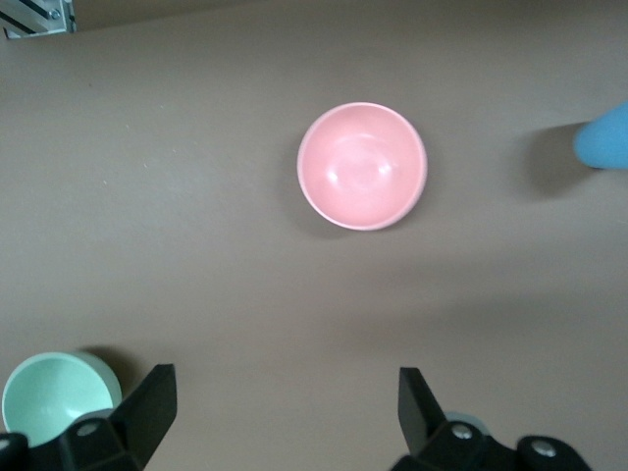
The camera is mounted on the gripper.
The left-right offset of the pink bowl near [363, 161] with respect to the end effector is 7 cm to the right.
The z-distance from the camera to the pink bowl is 45 cm.
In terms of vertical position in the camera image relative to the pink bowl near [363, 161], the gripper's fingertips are further down.
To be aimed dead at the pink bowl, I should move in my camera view up.
